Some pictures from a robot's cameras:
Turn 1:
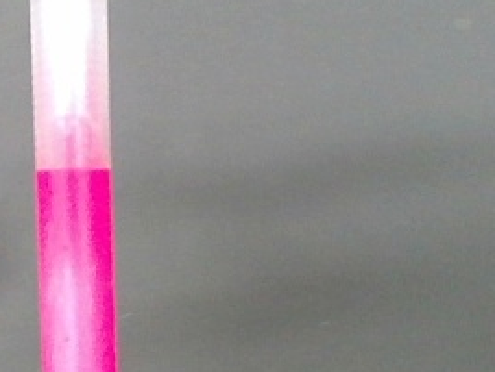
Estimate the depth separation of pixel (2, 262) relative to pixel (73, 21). 11.9 inches
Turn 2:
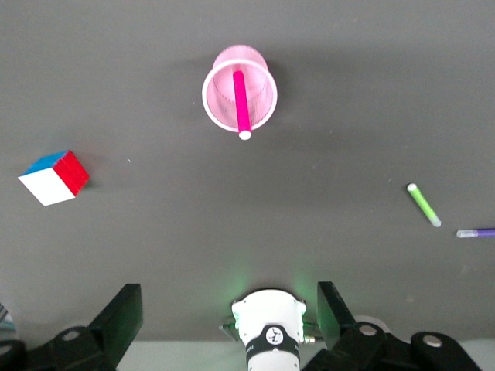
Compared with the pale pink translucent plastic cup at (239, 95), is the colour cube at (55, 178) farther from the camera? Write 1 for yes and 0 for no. 1
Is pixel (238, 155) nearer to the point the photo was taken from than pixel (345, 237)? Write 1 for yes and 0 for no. 1
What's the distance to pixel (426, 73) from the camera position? 17.4 inches
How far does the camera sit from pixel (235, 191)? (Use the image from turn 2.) 22.2 inches
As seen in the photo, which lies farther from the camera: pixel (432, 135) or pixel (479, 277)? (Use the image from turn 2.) Pixel (479, 277)
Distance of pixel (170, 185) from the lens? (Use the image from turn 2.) 21.7 inches
